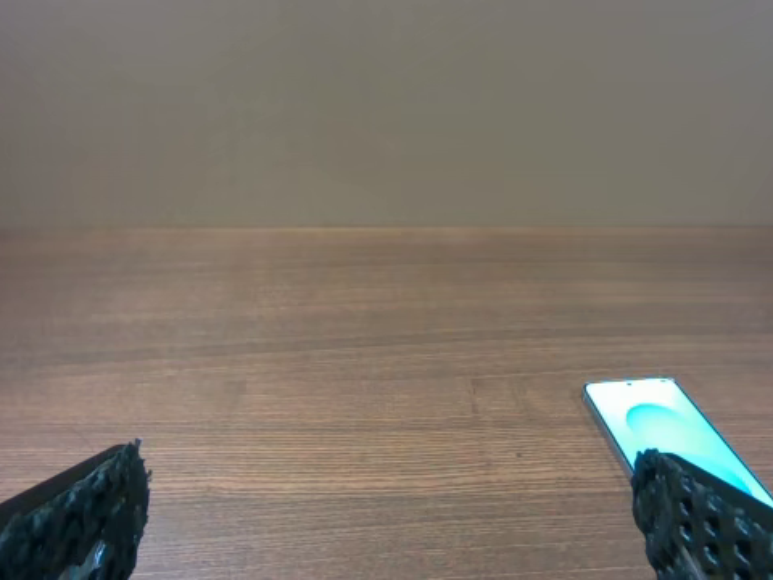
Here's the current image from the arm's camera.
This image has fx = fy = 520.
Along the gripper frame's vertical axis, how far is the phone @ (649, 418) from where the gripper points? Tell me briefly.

Shift 154 millimeters down.

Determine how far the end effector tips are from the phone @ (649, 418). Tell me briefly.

301 millimeters from the fingertips.

